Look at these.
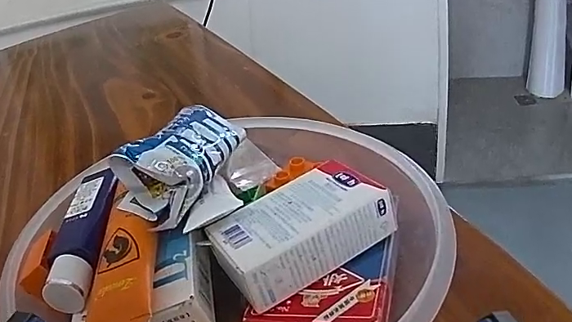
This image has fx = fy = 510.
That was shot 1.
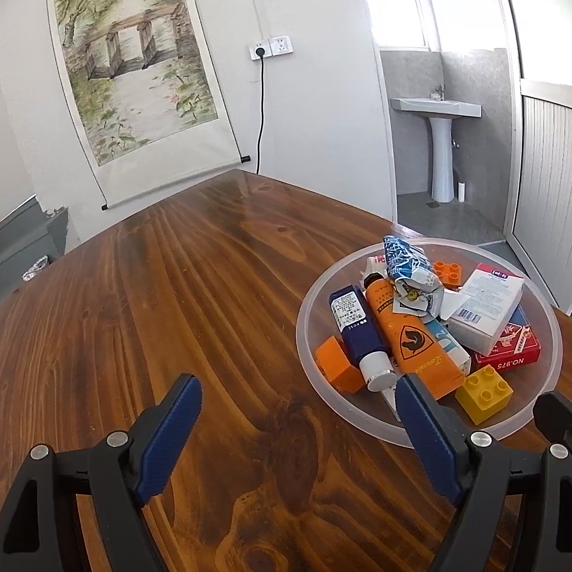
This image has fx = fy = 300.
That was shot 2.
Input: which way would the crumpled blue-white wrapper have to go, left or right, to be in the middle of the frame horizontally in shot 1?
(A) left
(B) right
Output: (B) right
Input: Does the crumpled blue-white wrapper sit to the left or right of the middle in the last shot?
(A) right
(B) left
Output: (A) right
